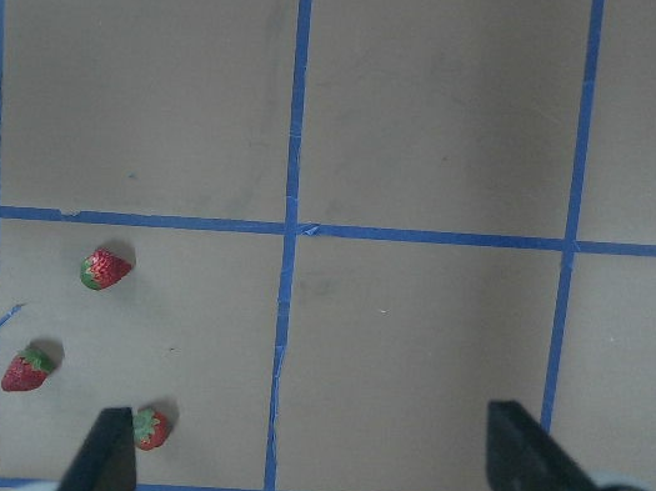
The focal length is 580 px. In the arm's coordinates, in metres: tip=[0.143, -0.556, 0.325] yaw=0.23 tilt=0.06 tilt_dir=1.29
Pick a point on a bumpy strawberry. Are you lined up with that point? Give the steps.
Bumpy strawberry: pixel (104, 269)
Where the gripper would land: (270, 258)
Gap right in the picture ≈ -0.131 m
Gap up in the picture ≈ -0.002 m
Picture right, in the arm's axes = (cos(yaw), sin(yaw)) = (cos(0.23), sin(0.23)) = (0.974, 0.228)
Picture up, in the arm's axes = (-sin(yaw), cos(yaw)) = (-0.228, 0.974)
Move = gap right × picture right + gap up × picture up = -0.131 × (0.974, 0.228) + (-0.002) × (-0.228, 0.974) = (-0.127, -0.032) m
New position = tip + move = (0.143, -0.556) + (-0.127, -0.032) = (0.016, -0.588) m
Length of the move = √((-0.127)² + (-0.032)²) = 0.131 m
Lined up (within 0.02 m)? 0.131 ≥ 0.02, so no
